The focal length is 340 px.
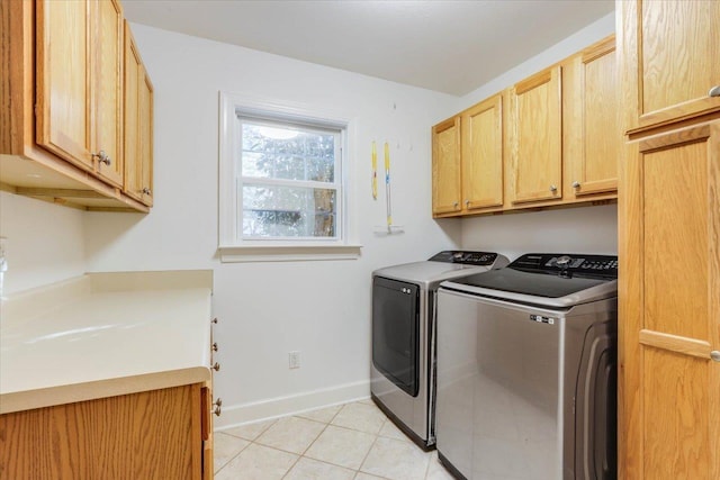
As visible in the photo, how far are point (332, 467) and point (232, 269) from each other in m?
1.26

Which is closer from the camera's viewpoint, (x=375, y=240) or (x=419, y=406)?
(x=419, y=406)

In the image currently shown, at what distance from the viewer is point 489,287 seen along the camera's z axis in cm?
157

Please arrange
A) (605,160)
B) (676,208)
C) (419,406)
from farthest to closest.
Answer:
(419,406)
(605,160)
(676,208)

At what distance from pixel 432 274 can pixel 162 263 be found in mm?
1607

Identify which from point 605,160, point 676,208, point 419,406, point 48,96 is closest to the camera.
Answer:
point 48,96

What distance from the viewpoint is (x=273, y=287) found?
2.26 m

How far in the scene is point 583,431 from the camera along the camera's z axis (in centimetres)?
125

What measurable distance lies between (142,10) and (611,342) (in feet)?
9.13

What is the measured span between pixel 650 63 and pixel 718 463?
51.6 inches

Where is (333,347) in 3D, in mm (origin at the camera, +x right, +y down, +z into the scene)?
(-190, 775, 2436)

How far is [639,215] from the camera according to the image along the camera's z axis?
48.1 inches

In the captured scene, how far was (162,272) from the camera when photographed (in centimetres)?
199

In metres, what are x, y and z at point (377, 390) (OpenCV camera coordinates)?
(0.12, 1.07, 2.40)

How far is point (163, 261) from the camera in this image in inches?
79.0

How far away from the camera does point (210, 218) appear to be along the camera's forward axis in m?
2.11

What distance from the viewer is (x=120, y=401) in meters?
0.71

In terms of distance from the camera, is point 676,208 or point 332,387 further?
point 332,387

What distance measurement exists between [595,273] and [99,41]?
2.18 meters

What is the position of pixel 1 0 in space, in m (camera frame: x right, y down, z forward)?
(-0.68, -0.45, 0.64)

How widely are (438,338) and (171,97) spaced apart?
209cm

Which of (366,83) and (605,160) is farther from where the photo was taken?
(366,83)

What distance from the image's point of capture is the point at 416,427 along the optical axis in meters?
1.96
